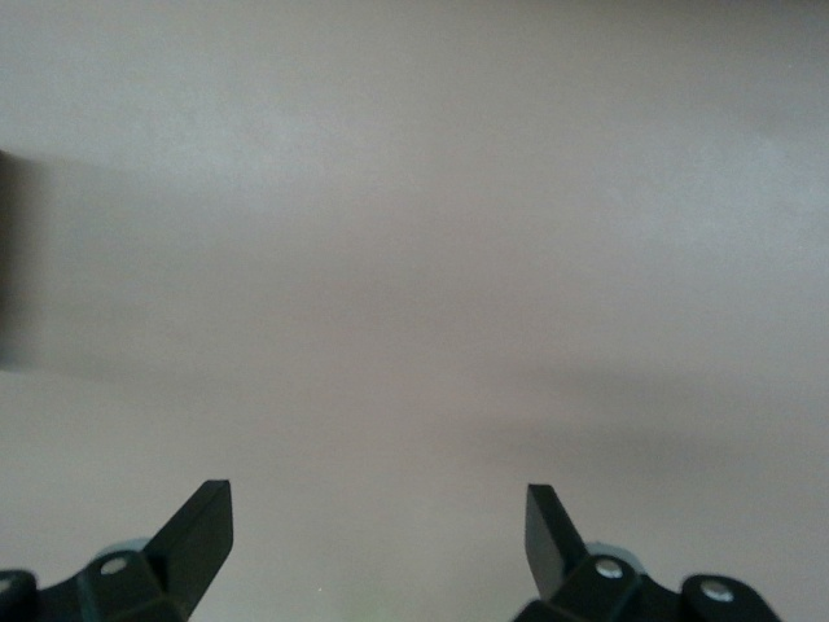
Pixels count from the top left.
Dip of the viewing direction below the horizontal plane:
81 deg
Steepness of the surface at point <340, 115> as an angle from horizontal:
0 deg
